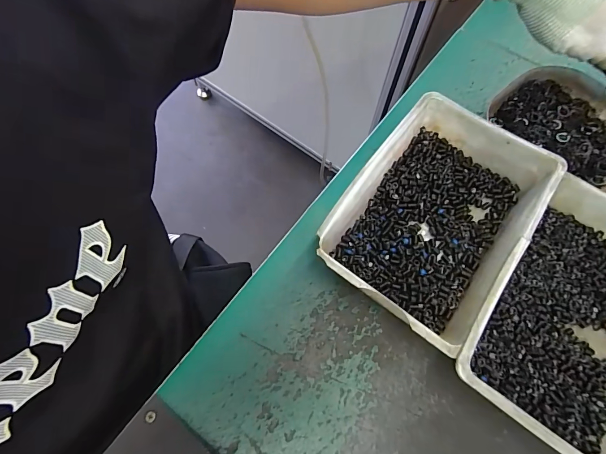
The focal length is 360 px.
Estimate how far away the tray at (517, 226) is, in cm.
31.6
